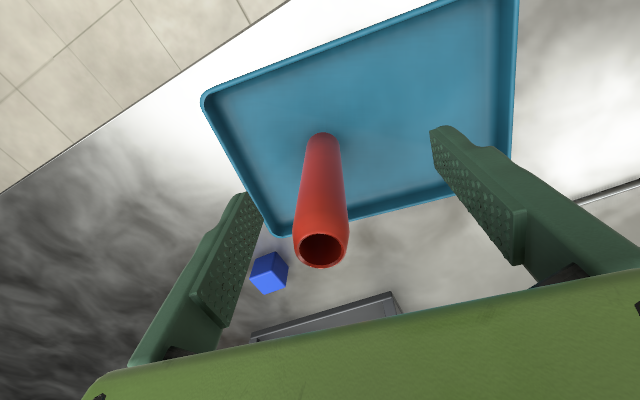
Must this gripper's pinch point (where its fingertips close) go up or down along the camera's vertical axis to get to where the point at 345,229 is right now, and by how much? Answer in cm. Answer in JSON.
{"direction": "down", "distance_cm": 2.3}

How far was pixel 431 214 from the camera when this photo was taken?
224 mm

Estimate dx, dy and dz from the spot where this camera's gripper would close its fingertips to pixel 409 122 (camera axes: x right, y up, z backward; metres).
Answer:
(0.051, 0.041, -0.034)

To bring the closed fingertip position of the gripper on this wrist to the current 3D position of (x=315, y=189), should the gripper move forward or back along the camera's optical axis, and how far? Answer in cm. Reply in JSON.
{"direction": "back", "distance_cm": 2.8}

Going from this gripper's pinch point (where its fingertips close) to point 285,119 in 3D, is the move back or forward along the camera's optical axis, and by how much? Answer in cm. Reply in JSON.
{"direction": "forward", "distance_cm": 3.5}

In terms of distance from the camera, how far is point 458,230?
0.23 metres

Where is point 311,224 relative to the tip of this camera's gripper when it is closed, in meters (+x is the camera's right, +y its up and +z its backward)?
(-0.013, -0.021, 0.047)

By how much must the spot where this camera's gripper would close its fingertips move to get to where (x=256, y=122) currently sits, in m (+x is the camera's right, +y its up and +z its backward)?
(-0.053, 0.042, -0.037)

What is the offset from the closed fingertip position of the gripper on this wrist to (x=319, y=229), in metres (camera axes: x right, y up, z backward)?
(-0.010, -0.022, 0.049)

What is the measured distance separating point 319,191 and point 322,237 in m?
0.02

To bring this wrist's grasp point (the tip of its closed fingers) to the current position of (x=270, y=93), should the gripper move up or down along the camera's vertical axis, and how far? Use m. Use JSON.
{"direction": "up", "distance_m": 0.058}

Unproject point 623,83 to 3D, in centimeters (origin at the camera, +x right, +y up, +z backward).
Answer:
(19.2, 7.4, -16.7)

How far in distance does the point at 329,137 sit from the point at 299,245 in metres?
0.10

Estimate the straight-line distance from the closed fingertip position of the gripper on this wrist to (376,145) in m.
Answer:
0.06

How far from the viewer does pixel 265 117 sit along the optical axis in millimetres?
180

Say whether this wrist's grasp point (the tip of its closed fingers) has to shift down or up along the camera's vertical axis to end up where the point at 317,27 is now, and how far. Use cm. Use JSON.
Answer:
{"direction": "up", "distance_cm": 9.0}

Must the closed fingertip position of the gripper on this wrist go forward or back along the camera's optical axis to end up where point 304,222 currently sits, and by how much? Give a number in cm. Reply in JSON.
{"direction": "back", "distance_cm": 4.4}

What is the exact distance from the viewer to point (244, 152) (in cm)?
19.3

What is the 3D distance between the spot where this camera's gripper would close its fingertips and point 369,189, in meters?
0.07
